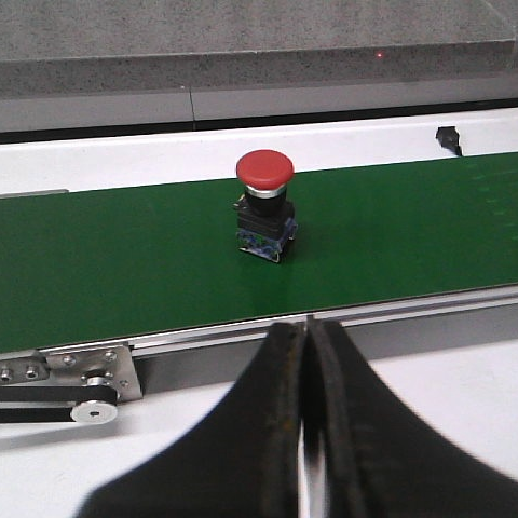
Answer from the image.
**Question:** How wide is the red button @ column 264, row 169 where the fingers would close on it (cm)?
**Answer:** 4 centimeters

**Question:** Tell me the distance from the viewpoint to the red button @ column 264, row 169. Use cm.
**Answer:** 33 centimeters

